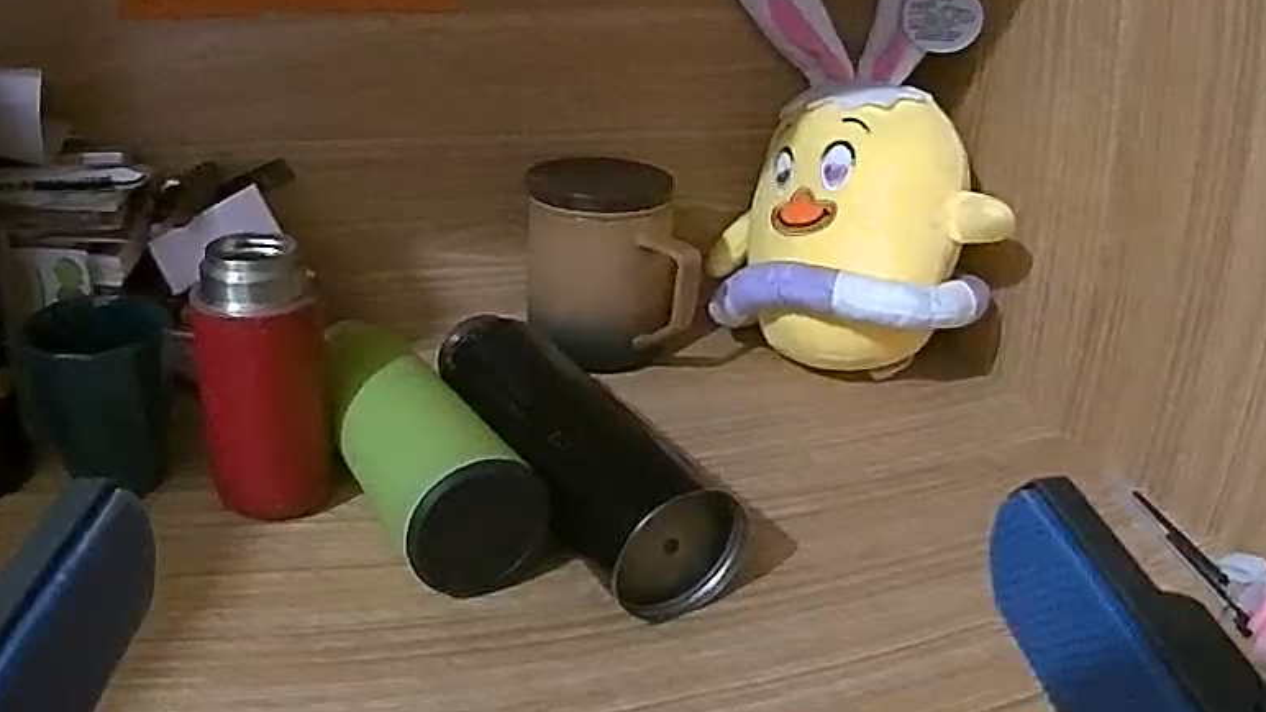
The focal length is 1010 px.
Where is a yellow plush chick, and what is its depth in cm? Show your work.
Location: (842, 246)
Opposite edges: (804, 365), (939, 106)
Apparent size = √((939 - 804)² + (365 - 106)²) = 292 px
Real size ≈ 17.6 cm
Depth = focal length × real size / apparent size = 1010 × 17.6 / 292 = 60.9 cm
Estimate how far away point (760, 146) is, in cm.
69.6
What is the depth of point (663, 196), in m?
0.602
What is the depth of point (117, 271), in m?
0.495
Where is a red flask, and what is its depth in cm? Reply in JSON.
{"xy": [259, 358], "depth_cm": 42.0}
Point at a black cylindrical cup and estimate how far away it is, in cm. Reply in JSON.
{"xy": [633, 506], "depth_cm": 38.0}
